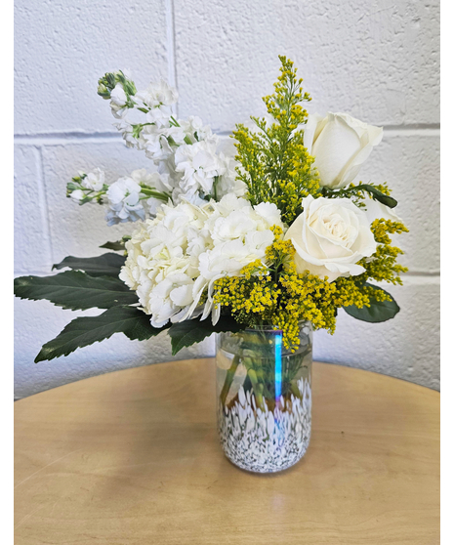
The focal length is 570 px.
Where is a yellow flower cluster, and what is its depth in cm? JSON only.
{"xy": [304, 288], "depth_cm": 51.5}
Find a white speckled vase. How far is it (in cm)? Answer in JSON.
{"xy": [265, 398], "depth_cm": 59.7}
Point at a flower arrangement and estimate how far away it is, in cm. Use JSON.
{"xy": [228, 227], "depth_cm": 51.9}
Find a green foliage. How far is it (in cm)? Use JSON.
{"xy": [278, 148], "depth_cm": 56.5}
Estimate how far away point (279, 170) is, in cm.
56.7
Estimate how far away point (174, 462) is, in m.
0.658
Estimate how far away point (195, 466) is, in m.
0.651
